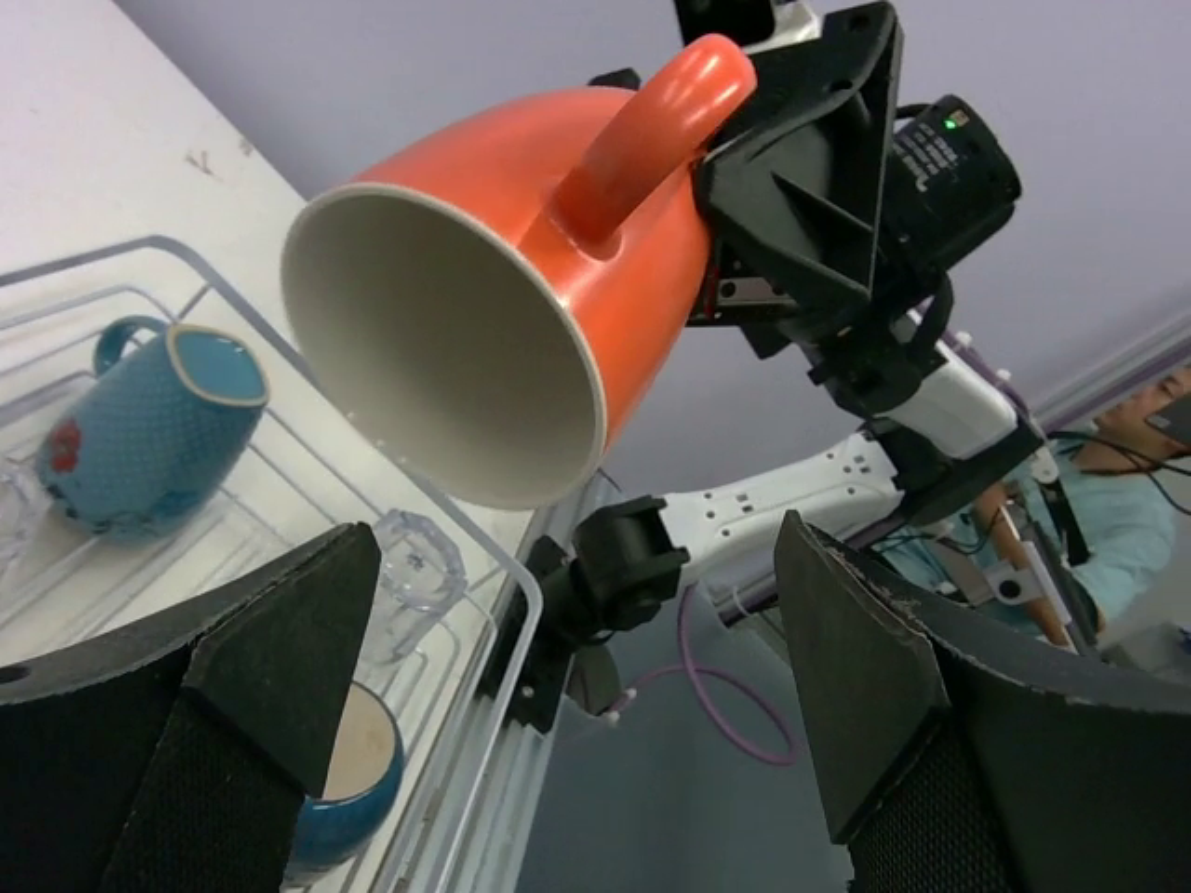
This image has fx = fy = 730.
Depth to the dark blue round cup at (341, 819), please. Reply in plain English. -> The scene depth at the dark blue round cup at (341, 819) is 30.4 centimetres.
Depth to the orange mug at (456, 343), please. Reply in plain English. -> The scene depth at the orange mug at (456, 343) is 19.1 centimetres.
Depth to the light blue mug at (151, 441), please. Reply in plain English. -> The scene depth at the light blue mug at (151, 441) is 33.7 centimetres.
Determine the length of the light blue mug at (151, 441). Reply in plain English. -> Tip to tip, the light blue mug at (151, 441) measures about 11.9 centimetres.
